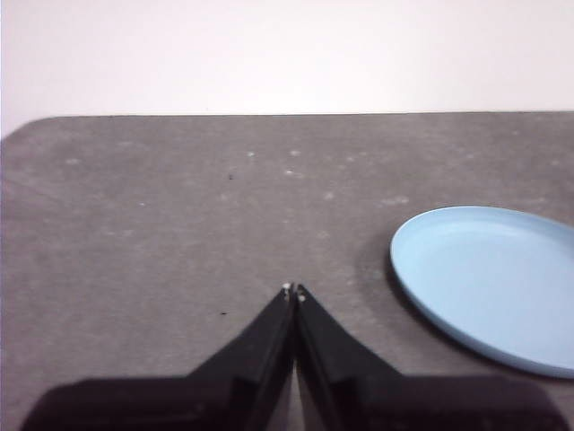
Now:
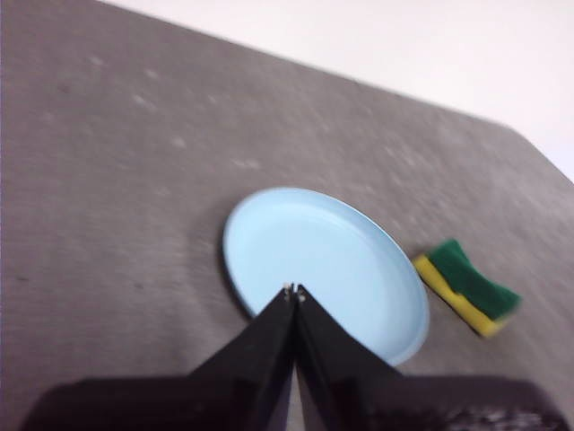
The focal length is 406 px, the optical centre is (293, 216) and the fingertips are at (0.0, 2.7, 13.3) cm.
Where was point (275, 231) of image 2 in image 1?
[442, 249]
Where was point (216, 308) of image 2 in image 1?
[398, 326]
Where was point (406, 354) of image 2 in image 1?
out of view
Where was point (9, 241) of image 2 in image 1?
[209, 286]
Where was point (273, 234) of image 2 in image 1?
[441, 253]
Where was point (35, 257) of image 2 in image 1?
[230, 295]
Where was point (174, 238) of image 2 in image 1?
[342, 269]
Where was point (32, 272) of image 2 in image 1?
[230, 307]
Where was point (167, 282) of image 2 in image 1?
[344, 307]
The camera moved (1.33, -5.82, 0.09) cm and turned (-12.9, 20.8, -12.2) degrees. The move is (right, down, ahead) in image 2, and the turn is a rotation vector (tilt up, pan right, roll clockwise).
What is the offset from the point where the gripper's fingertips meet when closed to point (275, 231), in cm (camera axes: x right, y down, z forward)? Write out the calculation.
Same point in image 1: (442, 249)
Lens distortion: small
Without the rotation = (442, 249) rotated by (12.9, -20.8, 12.2) degrees = (289, 171)
Parallax in y = 171 - 231 = -60 px
Pixels from centre = 171 - 216 = -45 px
Depth = (focal length * move down - pixels from centre * move ahead) / parallax = (406 * (-5.82) - (-45) * 0.09) / (-60) = (-2362.92 - (-4.05)) / (-60) = -2358.87 / (-60) = 39.3 cm
Right of the camera = (x - centre x) * depth / focal length = (275 - 293) * 39.3 / 406 = -1.7 cm
Down from the camera = (y - centre y) * depth / focal length = (231 - 216) * 39.3 / 406 = 1.5 cm
Offset = (right, down, depth) - fingertips = (-1.7, 1.5, 39.3) - (0.0, 2.7, 13.3) = (-1.7, -1.2, 26.0) cm
Is that point where the fingertips would close? no
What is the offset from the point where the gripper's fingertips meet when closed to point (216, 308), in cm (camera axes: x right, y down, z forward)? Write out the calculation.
Same point in image 1: (398, 326)
Lens distortion: small
Without the rotation = (398, 326) rotated by (12.9, -20.8, 12.2) degrees = (233, 234)
Parallax in y = 234 - 308 = -74 px
Pixels from centre = 234 - 216 = 18 px
Depth = (focal length * move down - pixels from centre * move ahead) / parallax = (406 * (-5.82) - 18 * 0.09) / (-74) = (-2362.92 - 1.62) / (-74) = -2364.54 / (-74) = 32.0 cm
Right of the camera = (x - centre x) * depth / focal length = (216 - 293) * 32.0 / 406 = -6.1 cm
Down from the camera = (y - centre y) * depth / focal length = (308 - 216) * 32.0 / 406 = 7.3 cm
Offset = (right, down, depth) - fingertips = (-6.1, 7.3, 32.0) - (0.0, 2.7, 13.3) = (-6.1, 4.6, 18.7) cm
Is that point where the fingertips would close? no
